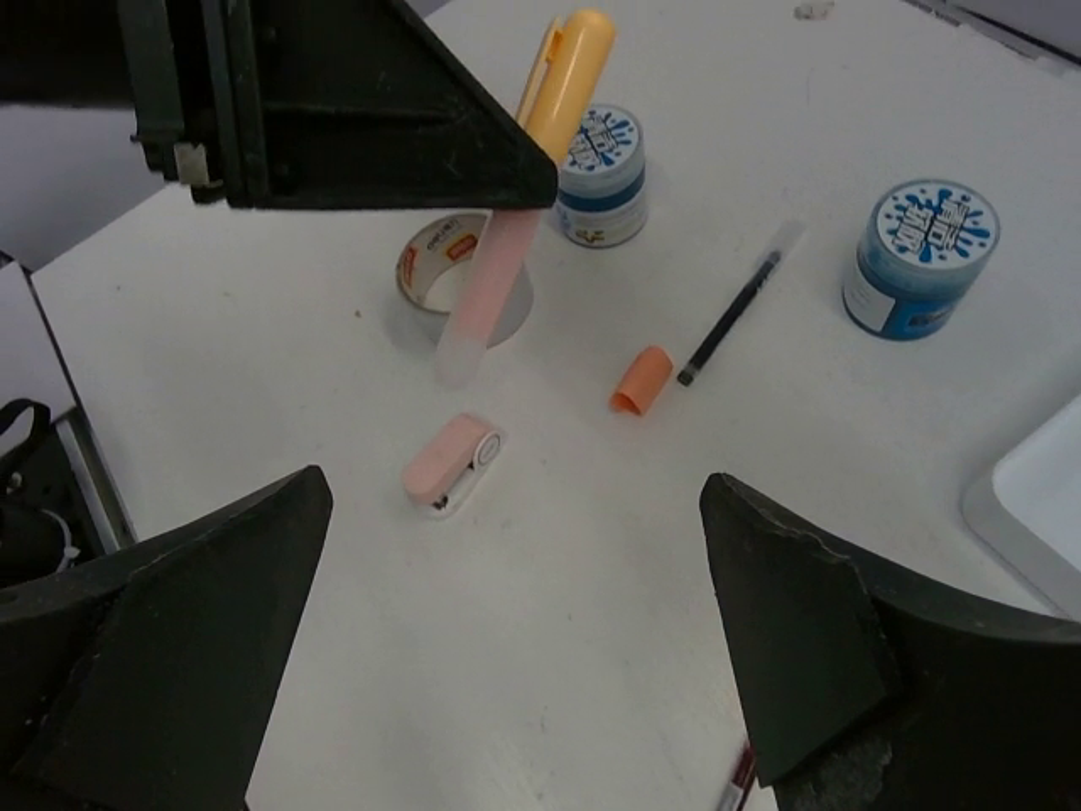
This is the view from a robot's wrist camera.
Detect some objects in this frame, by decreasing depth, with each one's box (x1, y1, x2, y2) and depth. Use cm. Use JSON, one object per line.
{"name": "roll of tape", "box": [395, 213, 534, 346], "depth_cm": 47.5}
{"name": "black pen", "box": [677, 221, 806, 387], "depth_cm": 44.7}
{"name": "blue jar", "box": [556, 105, 647, 248], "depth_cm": 42.5}
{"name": "pink stapler", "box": [402, 414, 505, 519], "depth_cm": 37.6}
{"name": "blue jar", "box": [843, 179, 1000, 341], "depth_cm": 34.7}
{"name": "white plastic tray", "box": [963, 397, 1081, 620], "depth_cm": 34.5}
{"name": "orange pen cap", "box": [515, 10, 617, 166], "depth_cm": 18.1}

